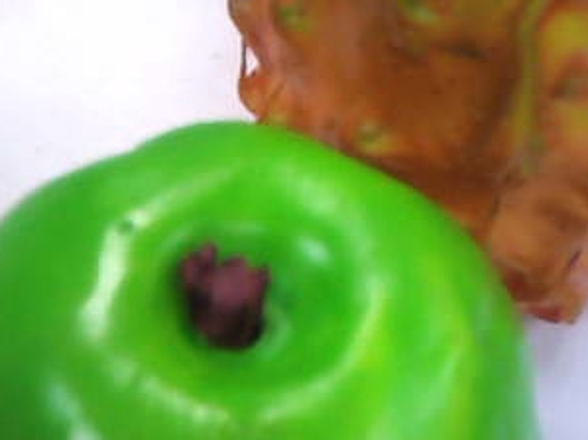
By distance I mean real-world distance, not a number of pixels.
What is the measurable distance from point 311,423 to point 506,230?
6.0 centimetres

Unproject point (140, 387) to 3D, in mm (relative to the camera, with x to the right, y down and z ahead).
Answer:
(-13, 15, 79)

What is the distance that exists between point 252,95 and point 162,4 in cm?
7.3

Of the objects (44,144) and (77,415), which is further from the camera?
(44,144)

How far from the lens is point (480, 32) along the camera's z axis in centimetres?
10.6

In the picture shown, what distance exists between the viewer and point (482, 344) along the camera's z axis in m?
0.090

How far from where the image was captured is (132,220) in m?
0.089

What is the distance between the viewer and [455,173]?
123mm

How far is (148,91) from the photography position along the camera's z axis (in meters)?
0.199

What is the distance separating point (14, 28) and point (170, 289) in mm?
145

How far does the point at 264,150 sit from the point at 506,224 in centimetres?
4.5

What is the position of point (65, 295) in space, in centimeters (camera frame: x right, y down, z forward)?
(-2.1, 0.7, 8.3)

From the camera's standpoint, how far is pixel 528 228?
0.128 meters

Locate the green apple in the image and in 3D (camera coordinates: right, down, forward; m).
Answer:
(215, 433), at (-0.007, 0.018, 0.078)

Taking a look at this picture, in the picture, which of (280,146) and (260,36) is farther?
(260,36)

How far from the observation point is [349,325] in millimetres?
85

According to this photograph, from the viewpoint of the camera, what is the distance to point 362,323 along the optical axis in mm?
85

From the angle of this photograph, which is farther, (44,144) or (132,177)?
(44,144)
